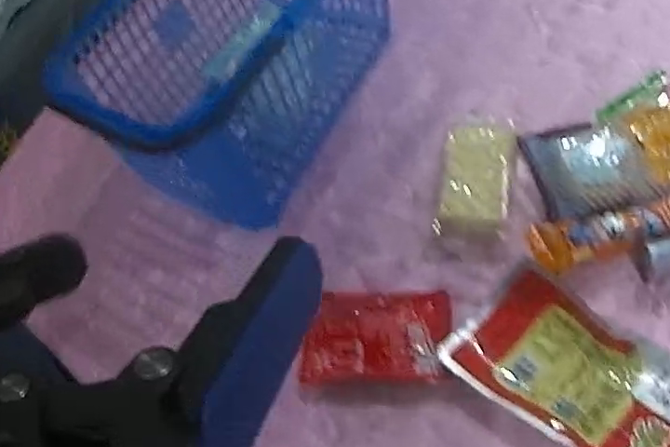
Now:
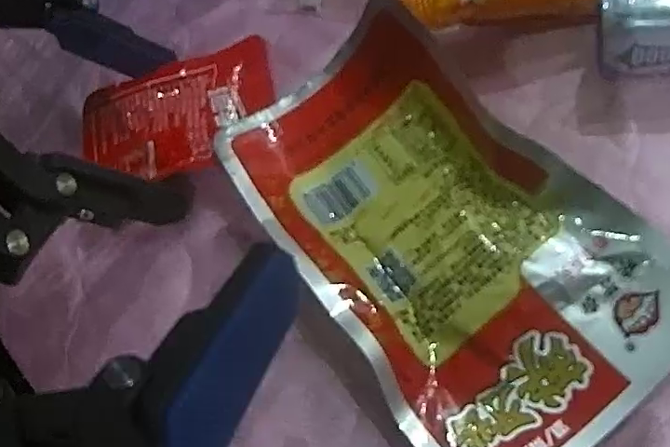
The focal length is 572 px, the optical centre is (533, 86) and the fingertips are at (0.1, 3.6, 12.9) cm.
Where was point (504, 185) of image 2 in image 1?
[611, 352]
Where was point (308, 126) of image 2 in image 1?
[490, 336]
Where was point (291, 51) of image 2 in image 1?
[453, 287]
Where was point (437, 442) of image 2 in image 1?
out of view
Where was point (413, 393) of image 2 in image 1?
out of view
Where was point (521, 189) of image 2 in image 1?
[620, 352]
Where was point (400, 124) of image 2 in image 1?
[545, 328]
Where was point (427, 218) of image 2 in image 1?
[576, 377]
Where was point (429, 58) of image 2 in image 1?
[557, 290]
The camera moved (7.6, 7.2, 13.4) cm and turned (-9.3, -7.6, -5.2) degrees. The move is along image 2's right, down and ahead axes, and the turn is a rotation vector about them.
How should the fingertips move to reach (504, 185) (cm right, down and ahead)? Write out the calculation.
In image 1: (611, 352)
Lens distortion: large, but it mostly cancels out here
With the camera's turn undone = (611, 352) rotated by (9.3, 7.6, 5.2) degrees = (663, 260)
Parallax in x = 663 - 504 = 159 px
Pixels from centre = 663 - 533 = 130 px
Depth = (focal length · move right - pixels from centre · move ahead) / parallax = (572 · 7.6 - 130 · 13.4) / 159 = (4347.2 - 1742) / 159 = 2605.2 / 159 = 16.4 cm
Right of the camera = (x - centre x) · depth / focal length = (504 - 533) · 16.4 / 572 = -0.8 cm
Down from the camera = (y - centre y) · depth / focal length = (185 - 86) · 16.4 / 572 = 2.8 cm
Offset = (right, down, depth) - fingertips = (-0.8, 2.8, 16.4) - (0.1, 3.6, 12.9) = (-0.9, -0.8, 3.5) cm
Between the fingers? no
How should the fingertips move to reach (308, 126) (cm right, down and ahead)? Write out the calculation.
In image 1: (490, 336)
Lens distortion: large, but it mostly cancels out here
With the camera's turn undone = (490, 336) rotated by (9.3, 7.6, 5.2) degrees = (549, 230)
Parallax in x = 549 - 308 = 241 px
Pixels from centre = 549 - 533 = 16 px
Depth = (focal length · move right - pixels from centre · move ahead) / parallax = (572 · 7.6 - 16 · 13.4) / 241 = (4347.2 - 214.4) / 241 = 4132.8 / 241 = 17.1 cm
Right of the camera ≈ -7.2 cm
Down from the camera ≈ 1.3 cm
Offset = (right, down, depth) - fingertips = (-7.2, 1.3, 17.1) - (0.1, 3.6, 12.9) = (-7.3, -2.3, 4.2) cm
Between the fingers? no
